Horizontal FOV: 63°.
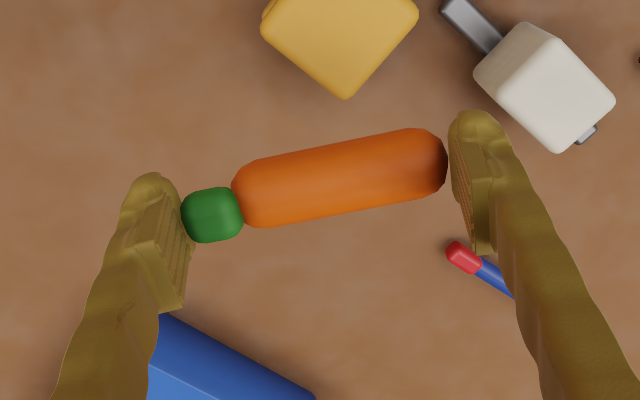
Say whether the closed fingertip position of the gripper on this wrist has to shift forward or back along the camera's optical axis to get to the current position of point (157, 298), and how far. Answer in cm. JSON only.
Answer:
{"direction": "back", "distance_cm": 2.8}

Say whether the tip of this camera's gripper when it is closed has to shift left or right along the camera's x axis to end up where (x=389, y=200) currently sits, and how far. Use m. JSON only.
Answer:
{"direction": "right", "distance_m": 0.025}

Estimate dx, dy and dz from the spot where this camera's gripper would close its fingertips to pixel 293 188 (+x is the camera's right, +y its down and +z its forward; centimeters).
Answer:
(-0.7, 0.1, -0.8)

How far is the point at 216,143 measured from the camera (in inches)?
12.04

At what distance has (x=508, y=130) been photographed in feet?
1.001

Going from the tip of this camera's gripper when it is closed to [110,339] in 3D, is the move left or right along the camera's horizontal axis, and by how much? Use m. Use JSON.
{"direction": "left", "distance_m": 0.044}

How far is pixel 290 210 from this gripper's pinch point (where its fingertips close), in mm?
12

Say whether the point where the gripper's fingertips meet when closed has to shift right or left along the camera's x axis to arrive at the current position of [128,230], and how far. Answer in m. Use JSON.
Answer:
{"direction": "left", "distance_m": 0.055}

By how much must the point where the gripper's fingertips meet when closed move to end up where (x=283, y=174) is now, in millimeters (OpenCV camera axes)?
(-10, -4, -7)

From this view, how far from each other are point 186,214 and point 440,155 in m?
0.085

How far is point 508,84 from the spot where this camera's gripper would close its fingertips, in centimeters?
11.9

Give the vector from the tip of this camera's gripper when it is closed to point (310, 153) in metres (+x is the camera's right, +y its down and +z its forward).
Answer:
(-0.002, -0.011, -0.004)

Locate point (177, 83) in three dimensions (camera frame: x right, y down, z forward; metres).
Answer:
(-0.079, -0.065, 0.288)

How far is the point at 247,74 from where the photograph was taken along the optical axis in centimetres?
28.6

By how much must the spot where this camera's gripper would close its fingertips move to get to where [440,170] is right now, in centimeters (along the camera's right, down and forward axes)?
(4.1, -0.5, -0.9)

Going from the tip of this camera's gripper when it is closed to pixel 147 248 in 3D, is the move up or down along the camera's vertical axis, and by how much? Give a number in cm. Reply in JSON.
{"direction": "down", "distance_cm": 1.8}

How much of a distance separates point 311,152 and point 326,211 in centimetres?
2.0

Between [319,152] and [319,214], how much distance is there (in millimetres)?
21

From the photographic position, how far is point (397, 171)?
0.545ft

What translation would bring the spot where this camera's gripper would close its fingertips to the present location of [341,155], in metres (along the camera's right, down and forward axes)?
(0.009, -0.010, -0.007)
